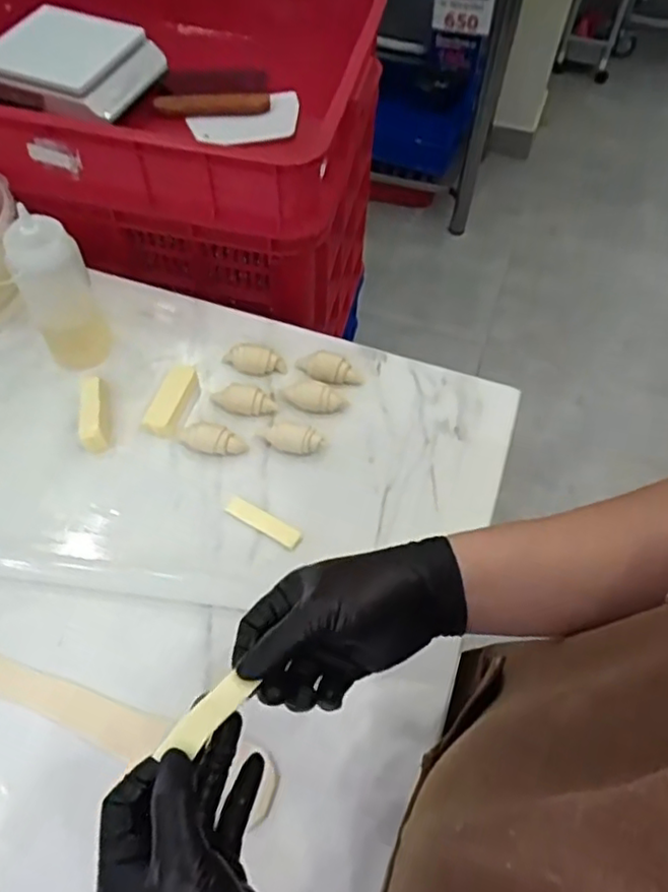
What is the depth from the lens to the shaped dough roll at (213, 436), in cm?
65.6
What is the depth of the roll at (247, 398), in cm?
67.9
